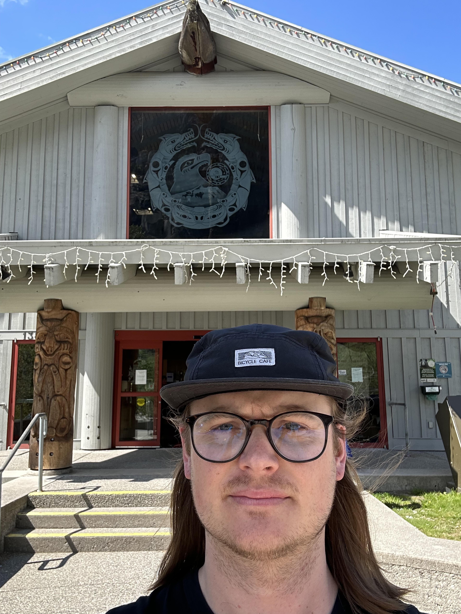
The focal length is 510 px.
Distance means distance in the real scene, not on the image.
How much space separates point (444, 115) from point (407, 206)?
1555 millimetres

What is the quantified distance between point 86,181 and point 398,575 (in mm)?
7626

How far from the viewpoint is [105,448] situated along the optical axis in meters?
9.58

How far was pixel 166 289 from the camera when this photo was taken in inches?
275

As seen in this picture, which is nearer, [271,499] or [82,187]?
[271,499]

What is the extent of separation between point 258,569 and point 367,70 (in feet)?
29.0

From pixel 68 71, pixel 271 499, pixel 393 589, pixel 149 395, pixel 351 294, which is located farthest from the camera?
pixel 149 395

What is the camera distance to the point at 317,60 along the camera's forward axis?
28.0 feet

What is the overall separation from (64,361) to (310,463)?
6244 mm

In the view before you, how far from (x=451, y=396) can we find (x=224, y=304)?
331 cm

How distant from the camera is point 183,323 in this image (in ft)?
33.0

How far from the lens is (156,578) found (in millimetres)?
3980

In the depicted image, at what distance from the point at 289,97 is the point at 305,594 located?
8.93 m

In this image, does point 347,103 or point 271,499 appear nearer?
point 271,499

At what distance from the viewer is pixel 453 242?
6.24m

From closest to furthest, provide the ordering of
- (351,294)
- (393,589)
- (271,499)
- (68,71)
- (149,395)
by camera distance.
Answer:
1. (271,499)
2. (393,589)
3. (351,294)
4. (68,71)
5. (149,395)

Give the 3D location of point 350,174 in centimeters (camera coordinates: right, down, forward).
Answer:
(210, -233, 901)

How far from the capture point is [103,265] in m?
6.51

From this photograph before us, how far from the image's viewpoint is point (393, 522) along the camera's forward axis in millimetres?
4680

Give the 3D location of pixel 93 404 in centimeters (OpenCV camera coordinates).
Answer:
(-251, 179, 941)

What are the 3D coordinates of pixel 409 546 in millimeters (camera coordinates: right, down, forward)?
(1390, 1866, 3988)

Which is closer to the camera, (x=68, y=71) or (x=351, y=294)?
(x=351, y=294)

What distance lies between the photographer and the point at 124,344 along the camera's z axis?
1012cm
